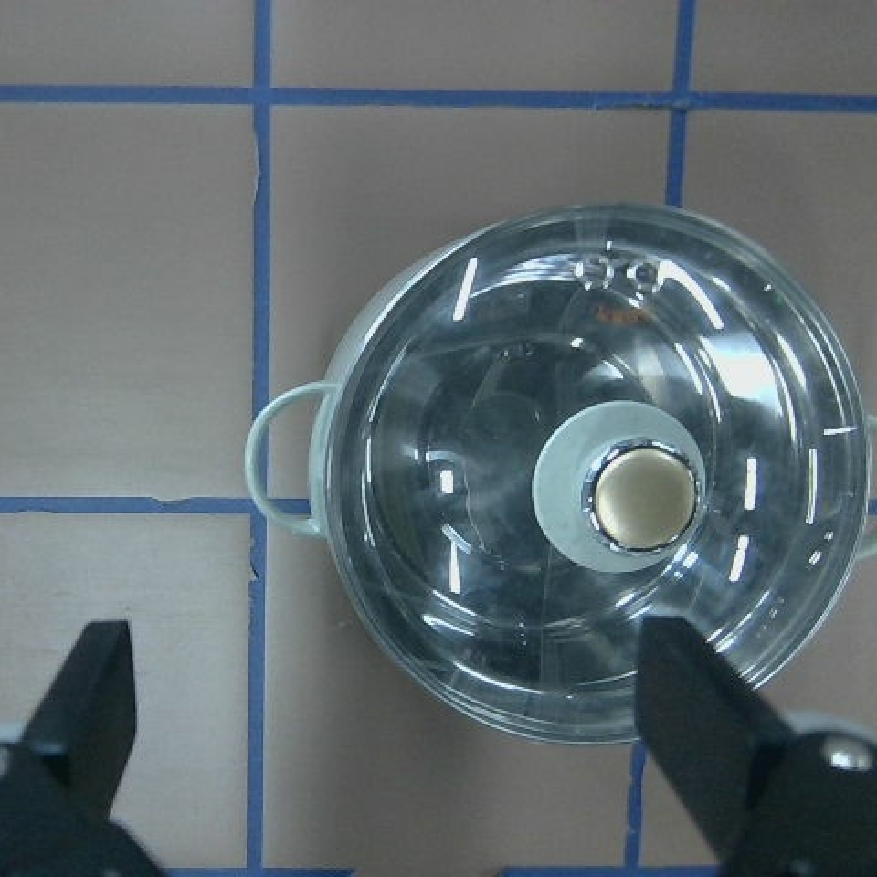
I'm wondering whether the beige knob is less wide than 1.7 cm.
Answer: nope
